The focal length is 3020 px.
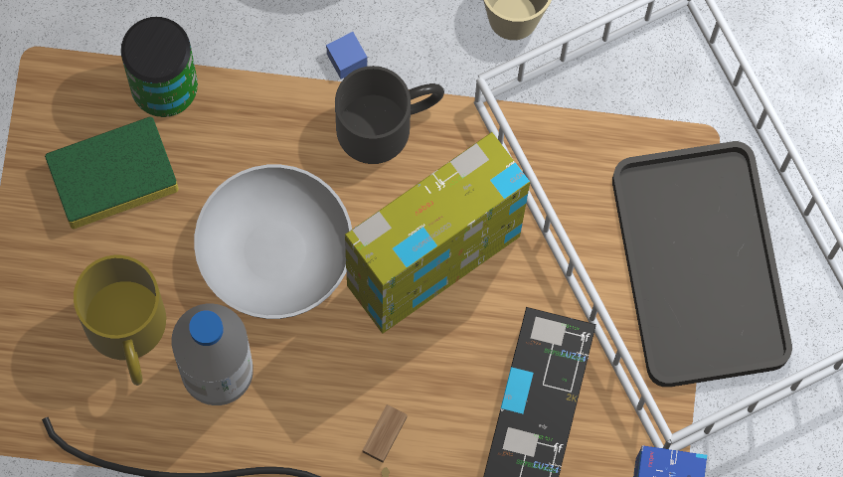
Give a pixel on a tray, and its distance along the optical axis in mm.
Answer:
[701,264], 2933 mm

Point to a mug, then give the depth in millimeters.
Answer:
(378, 112), 2965 millimeters

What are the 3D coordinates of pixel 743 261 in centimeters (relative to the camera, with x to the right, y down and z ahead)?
(31.2, 2.3, 293.5)

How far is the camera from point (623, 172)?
116.34 inches

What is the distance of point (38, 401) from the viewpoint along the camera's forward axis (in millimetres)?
2895

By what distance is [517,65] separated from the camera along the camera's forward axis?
2900mm

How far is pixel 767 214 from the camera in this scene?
116.15 inches

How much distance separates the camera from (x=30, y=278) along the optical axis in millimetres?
2924

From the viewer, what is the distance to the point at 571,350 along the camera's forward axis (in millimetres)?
2839

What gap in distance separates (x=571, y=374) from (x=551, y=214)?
0.154 meters

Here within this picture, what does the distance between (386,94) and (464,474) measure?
38.2cm

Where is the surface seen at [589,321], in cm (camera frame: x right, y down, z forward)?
(16.2, 8.0, 291.4)

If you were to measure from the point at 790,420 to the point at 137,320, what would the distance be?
2.084ft

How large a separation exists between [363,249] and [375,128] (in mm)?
266

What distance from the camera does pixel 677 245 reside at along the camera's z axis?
9.638 feet

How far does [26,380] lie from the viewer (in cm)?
290.0
